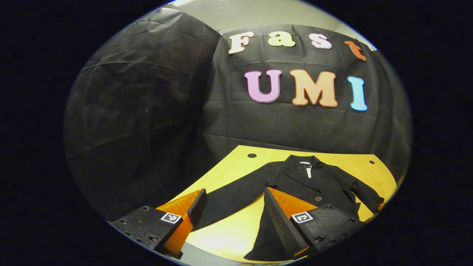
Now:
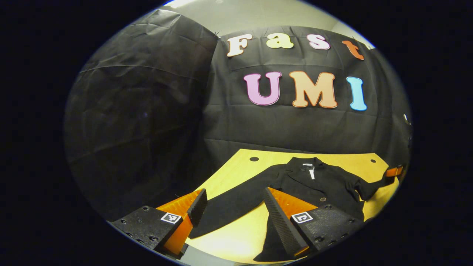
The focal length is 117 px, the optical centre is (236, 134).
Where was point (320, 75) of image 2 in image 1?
[321, 74]
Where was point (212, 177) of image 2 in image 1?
[209, 172]
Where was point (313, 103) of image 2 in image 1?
[313, 102]
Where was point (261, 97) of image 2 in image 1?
[261, 94]
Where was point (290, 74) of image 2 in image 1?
[291, 72]
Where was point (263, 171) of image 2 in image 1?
[260, 167]
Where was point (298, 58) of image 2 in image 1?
[299, 57]
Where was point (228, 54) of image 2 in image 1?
[229, 51]
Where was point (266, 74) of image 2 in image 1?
[267, 72]
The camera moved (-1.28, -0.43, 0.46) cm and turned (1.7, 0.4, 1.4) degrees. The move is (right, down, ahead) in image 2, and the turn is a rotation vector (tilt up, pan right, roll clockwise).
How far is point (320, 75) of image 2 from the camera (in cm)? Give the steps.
In image 1: (321, 74)
Lens distortion: too large to triangulate
Depth ≈ 55.1 cm
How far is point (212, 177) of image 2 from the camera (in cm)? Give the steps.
In image 1: (209, 172)
Lens distortion: too large to triangulate
Depth ≈ 47.6 cm
